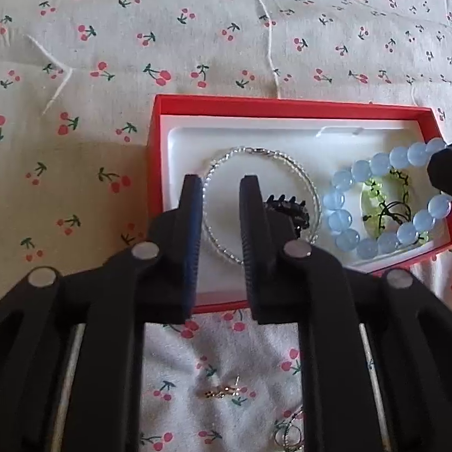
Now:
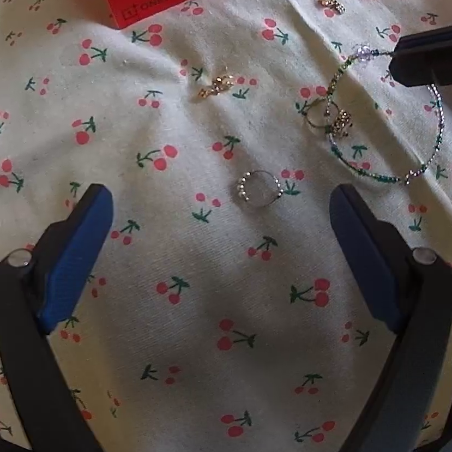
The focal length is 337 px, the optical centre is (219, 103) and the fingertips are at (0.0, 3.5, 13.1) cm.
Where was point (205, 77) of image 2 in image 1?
[215, 377]
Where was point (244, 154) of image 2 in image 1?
[221, 446]
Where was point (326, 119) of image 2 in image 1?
[290, 435]
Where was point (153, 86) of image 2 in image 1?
[169, 376]
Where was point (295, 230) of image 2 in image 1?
out of view
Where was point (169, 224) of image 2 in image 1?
out of view
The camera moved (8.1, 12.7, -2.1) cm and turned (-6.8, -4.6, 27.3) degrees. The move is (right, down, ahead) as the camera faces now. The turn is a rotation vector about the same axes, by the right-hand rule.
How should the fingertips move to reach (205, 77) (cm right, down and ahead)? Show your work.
Match in image 1: (215, 377)
Lens distortion: too large to triangulate
Depth ≈ 16.3 cm
Right of the camera = (x - centre x) × depth / focal length = (205 - 219) × 16.3 / 337 = -0.7 cm
Down from the camera = (y - centre y) × depth / focal length = (77 - 103) × 16.3 / 337 = -1.3 cm
Offset = (right, down, depth) - fingertips = (-0.7, -1.3, 16.3) - (0.0, 3.5, 13.1) = (-0.7, -4.8, 3.2) cm
Would closing now pinch that exact spot? no
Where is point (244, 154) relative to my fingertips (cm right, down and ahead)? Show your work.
Match in image 1: (221, 446)
Lens distortion: too large to triangulate
Depth ≈ 14.4 cm
Right of the camera = (x - centre x) × depth / focal length = (244 - 219) × 14.4 / 337 = 1.1 cm
Down from the camera = (y - centre y) × depth / focal length = (154 - 103) × 14.4 / 337 = 2.2 cm
Offset = (right, down, depth) - fingertips = (1.1, 2.2, 14.4) - (0.0, 3.5, 13.1) = (1.1, -1.3, 1.3) cm
Would closing now pinch that exact spot? no
